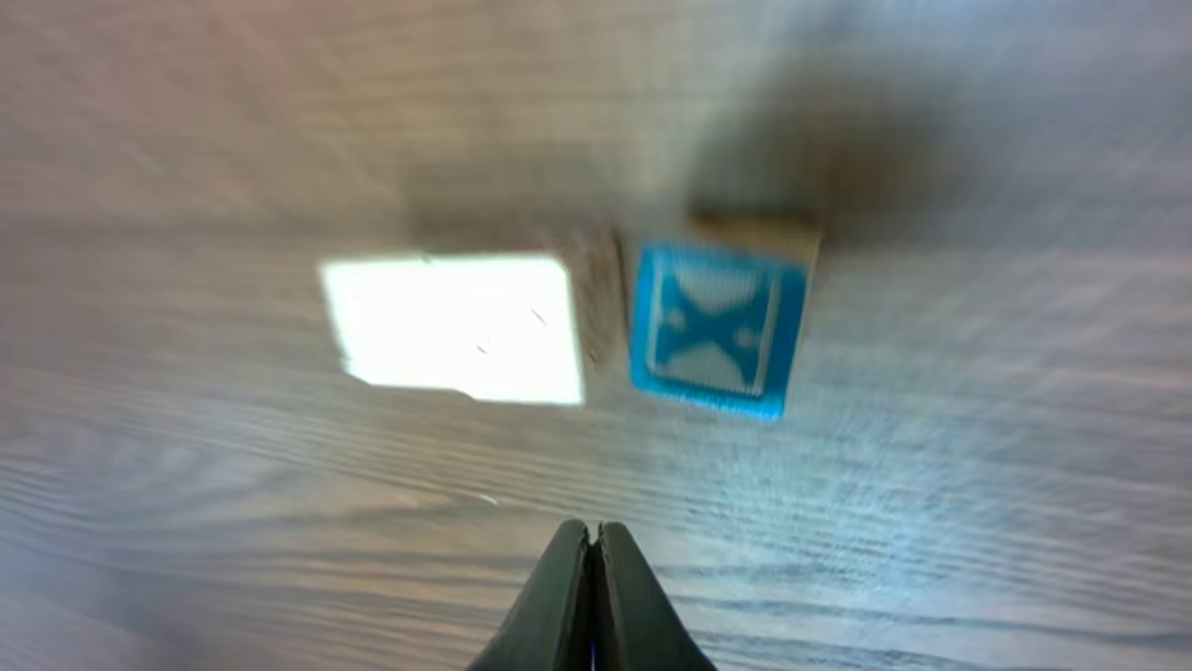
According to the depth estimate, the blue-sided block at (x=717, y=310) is four inches from the camera.
